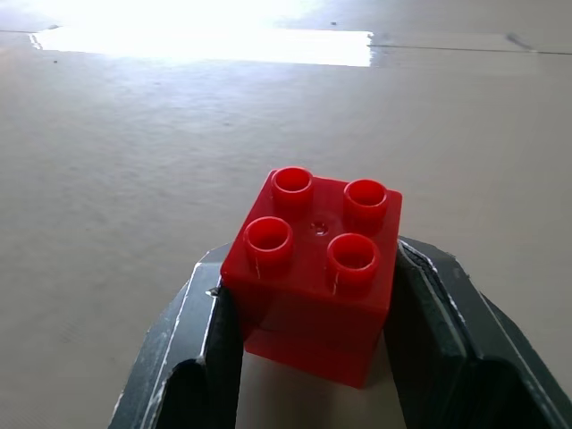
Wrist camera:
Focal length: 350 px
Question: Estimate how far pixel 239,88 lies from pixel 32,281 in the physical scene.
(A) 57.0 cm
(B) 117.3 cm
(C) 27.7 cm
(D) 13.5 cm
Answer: (D) 13.5 cm

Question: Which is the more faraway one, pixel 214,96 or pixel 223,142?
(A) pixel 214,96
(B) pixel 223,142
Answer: (A) pixel 214,96

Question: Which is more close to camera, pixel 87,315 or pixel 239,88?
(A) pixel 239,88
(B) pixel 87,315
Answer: (B) pixel 87,315

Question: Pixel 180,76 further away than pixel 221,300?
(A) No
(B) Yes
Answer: (B) Yes

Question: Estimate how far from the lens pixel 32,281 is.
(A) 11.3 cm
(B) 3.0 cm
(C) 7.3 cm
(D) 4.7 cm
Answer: (A) 11.3 cm

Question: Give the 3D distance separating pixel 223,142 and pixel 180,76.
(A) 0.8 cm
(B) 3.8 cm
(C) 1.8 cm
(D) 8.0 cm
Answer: (D) 8.0 cm

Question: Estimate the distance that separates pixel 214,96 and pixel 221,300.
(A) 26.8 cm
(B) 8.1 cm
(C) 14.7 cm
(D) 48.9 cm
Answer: (C) 14.7 cm

